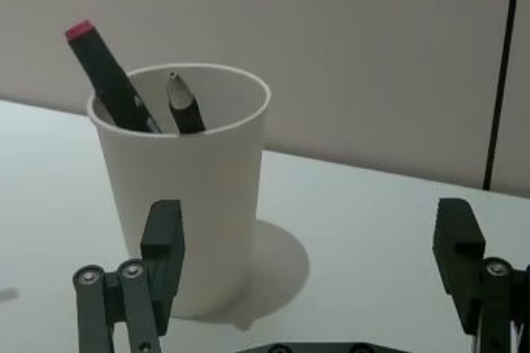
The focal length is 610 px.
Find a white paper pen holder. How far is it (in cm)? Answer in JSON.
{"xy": [180, 180], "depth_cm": 27.2}
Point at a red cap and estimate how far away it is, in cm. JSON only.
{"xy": [81, 31], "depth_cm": 29.0}
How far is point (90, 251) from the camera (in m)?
0.368
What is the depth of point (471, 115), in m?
0.420
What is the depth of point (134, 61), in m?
0.515
